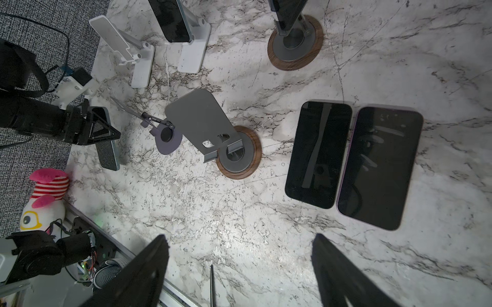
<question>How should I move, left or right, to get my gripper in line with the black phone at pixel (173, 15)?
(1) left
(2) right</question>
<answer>1</answer>
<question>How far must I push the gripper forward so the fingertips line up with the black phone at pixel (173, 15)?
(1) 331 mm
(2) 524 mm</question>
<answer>1</answer>
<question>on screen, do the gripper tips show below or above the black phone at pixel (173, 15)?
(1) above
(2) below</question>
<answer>2</answer>
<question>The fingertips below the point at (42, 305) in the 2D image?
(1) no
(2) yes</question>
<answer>1</answer>
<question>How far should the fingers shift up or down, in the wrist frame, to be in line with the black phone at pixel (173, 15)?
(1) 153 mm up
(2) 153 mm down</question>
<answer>1</answer>
